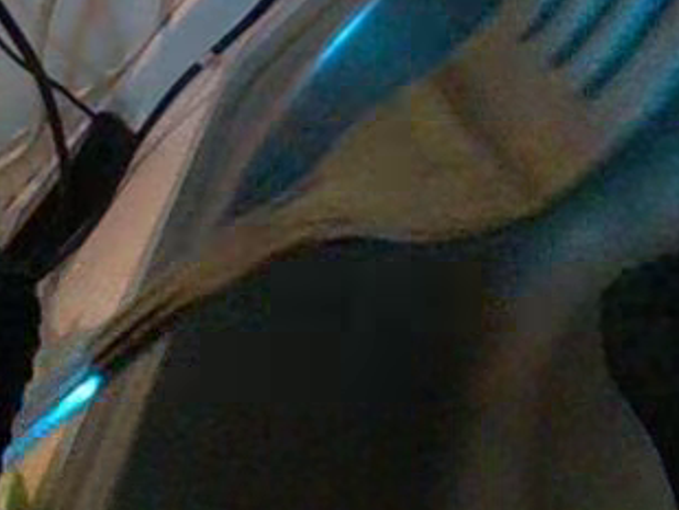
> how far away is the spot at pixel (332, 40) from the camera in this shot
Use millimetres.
The spot at pixel (332, 40) lies at roughly 376 millimetres from the camera.
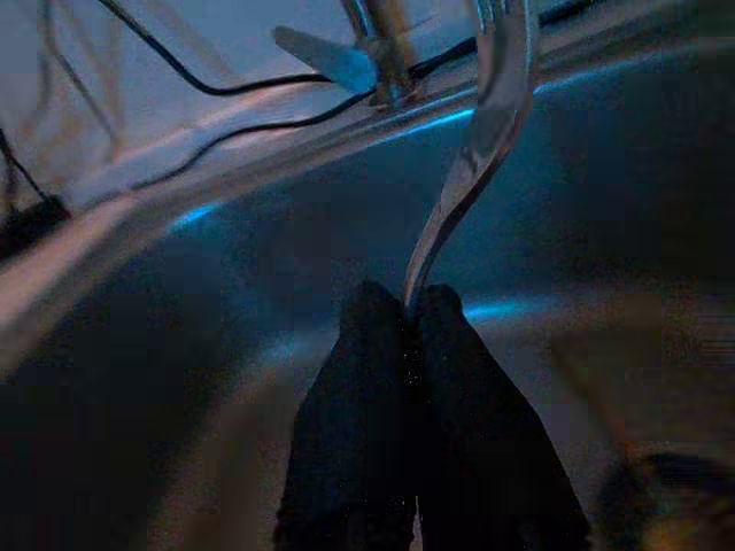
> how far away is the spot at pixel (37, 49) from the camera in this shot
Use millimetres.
The spot at pixel (37, 49) lies at roughly 401 millimetres from the camera.
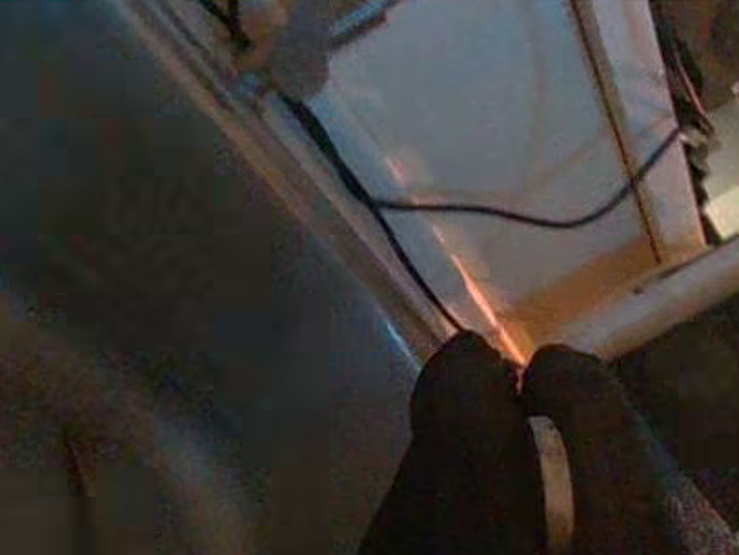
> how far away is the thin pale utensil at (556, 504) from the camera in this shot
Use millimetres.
The thin pale utensil at (556, 504) lies at roughly 66 millimetres from the camera.
